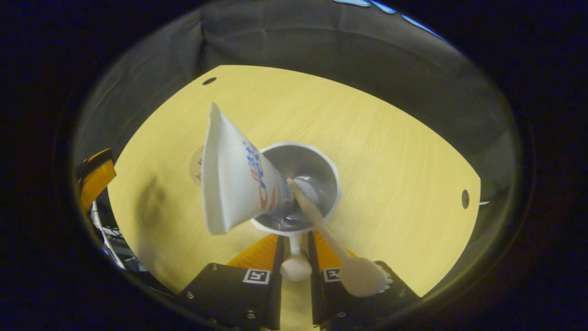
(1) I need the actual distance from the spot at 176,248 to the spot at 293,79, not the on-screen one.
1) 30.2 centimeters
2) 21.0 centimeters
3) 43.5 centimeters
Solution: 3
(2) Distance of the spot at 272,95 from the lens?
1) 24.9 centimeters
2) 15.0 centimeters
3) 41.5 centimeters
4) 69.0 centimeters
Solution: 1
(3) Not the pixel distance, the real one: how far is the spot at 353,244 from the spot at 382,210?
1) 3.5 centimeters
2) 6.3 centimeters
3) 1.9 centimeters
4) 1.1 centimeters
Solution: 2
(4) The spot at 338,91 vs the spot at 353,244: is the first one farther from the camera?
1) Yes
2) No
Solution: 1
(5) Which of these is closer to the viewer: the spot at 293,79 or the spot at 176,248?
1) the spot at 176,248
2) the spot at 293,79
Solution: 1
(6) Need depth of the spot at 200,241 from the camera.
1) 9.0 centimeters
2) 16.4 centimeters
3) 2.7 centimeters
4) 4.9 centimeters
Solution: 2
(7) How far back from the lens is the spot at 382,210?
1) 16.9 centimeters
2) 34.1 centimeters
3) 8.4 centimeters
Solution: 1
